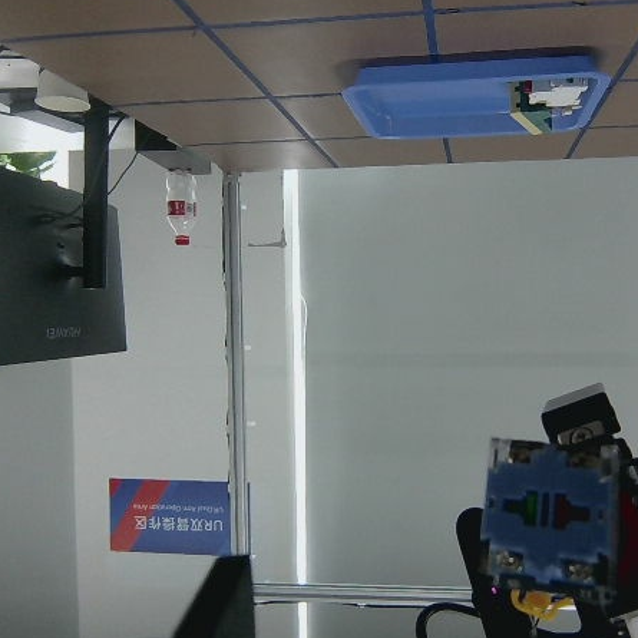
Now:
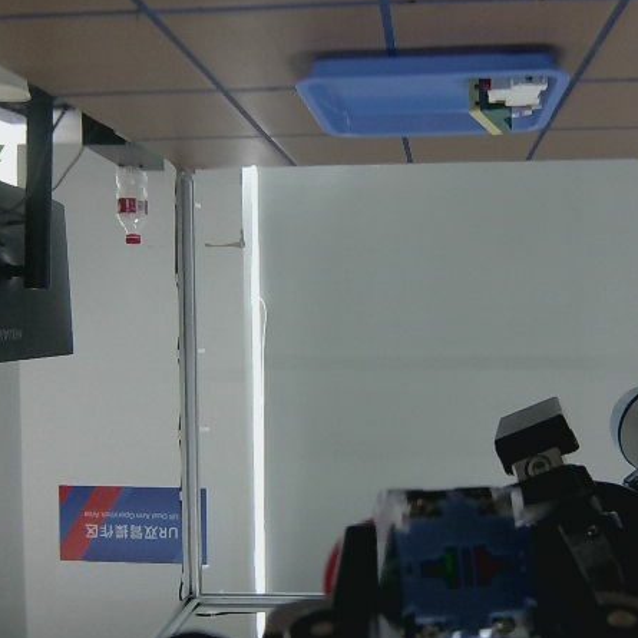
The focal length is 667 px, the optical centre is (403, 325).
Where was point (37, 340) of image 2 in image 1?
[94, 337]
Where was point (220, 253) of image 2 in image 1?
[262, 252]
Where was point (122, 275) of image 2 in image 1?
[169, 275]
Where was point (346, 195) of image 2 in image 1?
[385, 194]
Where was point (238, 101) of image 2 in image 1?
[285, 107]
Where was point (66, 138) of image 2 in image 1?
[120, 144]
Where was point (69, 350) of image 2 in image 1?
[123, 347]
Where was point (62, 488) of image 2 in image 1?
[112, 481]
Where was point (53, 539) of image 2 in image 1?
[103, 530]
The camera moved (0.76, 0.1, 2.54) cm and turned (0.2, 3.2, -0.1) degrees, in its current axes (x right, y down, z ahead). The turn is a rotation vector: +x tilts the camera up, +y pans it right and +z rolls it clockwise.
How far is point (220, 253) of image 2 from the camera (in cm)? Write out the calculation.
In image 1: (262, 252)
Lens distortion: small
Without the rotation = (262, 252) rotated by (-0.2, -3.2, 0.1) degrees = (223, 253)
Parallax in x = 223 − 220 = 3 px, too small to triangulate
Estimated depth ≈ 259.3 cm
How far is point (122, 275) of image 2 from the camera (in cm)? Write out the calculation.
In image 1: (169, 275)
Lens distortion: small
Without the rotation = (169, 275) rotated by (-0.2, -3.2, 0.1) degrees = (126, 276)
Parallax in x = 126 − 122 = 4 px, too small to triangulate
Estimated depth ≈ 262.3 cm
